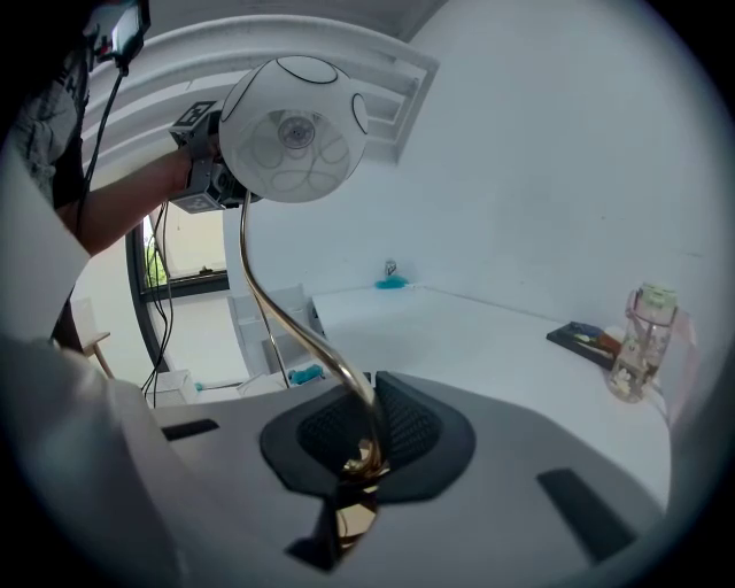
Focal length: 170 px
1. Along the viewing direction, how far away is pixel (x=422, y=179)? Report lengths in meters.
Maybe 0.833 meters.
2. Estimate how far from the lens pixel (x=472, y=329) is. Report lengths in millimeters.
Somewhere near 424 millimeters.
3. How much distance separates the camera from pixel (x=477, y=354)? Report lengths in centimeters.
Roughly 31.2 centimeters from the viewpoint.
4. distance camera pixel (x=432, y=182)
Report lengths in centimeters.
Approximately 77.0 centimeters.
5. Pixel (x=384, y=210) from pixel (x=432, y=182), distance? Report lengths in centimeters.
Approximately 34.8 centimeters.
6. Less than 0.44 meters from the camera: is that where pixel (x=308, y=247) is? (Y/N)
N
